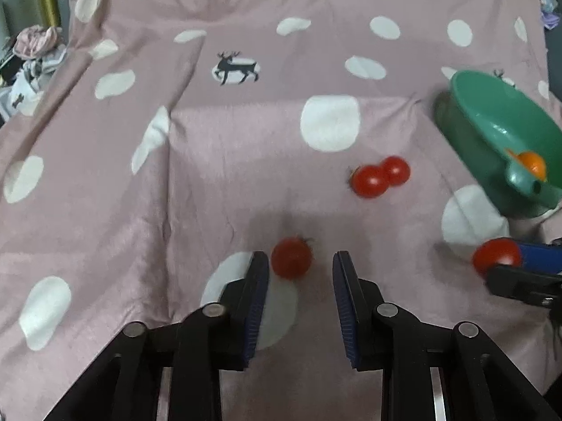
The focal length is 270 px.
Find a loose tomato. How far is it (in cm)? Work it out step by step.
Location: (291, 257)
Opposite edges: (292, 237), (292, 280)
Span in the image = 280 - 237 = 43 px
Real span ~ 3.0 cm
Distance = focal length * real span / span in the image = 270 * 3.0 / 43 = 18.8 cm
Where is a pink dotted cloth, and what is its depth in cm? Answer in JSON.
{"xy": [216, 161], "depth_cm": 24.0}
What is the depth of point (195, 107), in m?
0.25
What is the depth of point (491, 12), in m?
0.45
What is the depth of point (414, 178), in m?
0.25
